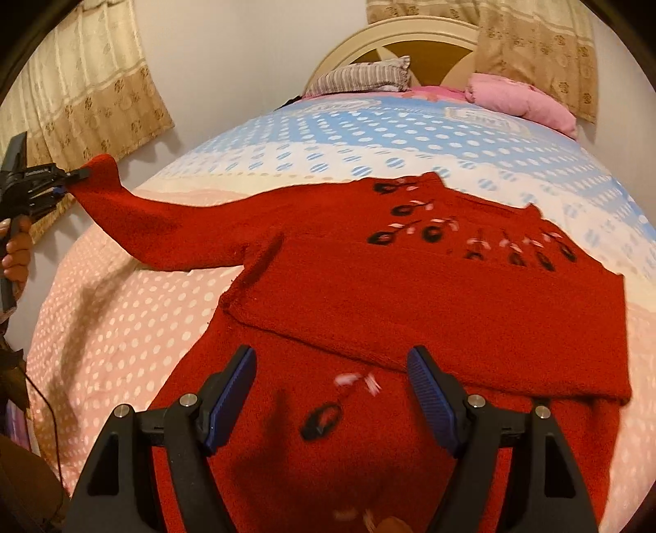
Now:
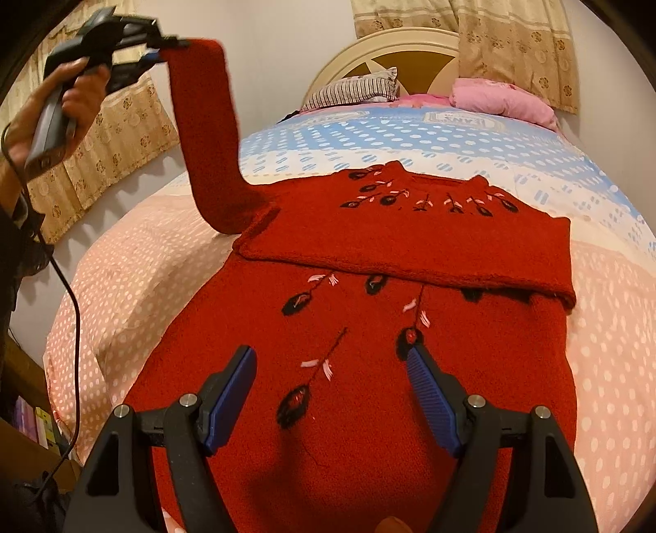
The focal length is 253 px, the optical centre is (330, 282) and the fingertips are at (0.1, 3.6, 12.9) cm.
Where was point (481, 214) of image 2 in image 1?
[543, 266]
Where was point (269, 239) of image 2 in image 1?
[271, 292]
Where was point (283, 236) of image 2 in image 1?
[289, 287]
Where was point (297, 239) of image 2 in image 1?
[309, 293]
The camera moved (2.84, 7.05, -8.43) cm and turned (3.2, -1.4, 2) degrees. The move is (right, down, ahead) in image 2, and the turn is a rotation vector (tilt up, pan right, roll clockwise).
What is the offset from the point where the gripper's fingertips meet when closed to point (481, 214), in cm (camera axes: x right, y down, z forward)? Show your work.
In image 1: (543, 266)
Lens distortion: too large to triangulate
Depth ≈ 26.2 cm
Right of the camera ≈ 18.6 cm
Down from the camera ≈ -8.3 cm
From the fingertips = (right, down, depth) - fingertips = (18.6, -8.3, 26.2) - (0.1, 3.6, 12.9) = (18.5, -11.9, 13.3) cm
Between the fingers? no
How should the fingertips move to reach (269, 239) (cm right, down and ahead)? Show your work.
In image 1: (271, 292)
Lens distortion: small
Corrected for the turn = (271, 292) rotated by (-3.2, 1.4, -2) degrees = (278, 308)
Disparity in y = 308 - 239 = 69 px
Pixels from centre = 308 - 282 = 26 px
Depth = (focal length × move down - pixels from centre × move ahead) / disparity = (253 × 7.05 - 26 × (-8.43)) / 69 = (1783.65 - (-219.18)) / 69 = 2002.83 / 69 = 29.0 cm
Right of the camera ≈ -7.2 cm
Down from the camera ≈ -5.1 cm
From the fingertips = (right, down, depth) - fingertips = (-7.2, -5.1, 29.0) - (0.1, 3.6, 12.9) = (-7.3, -8.7, 16.1) cm
Between the fingers? no
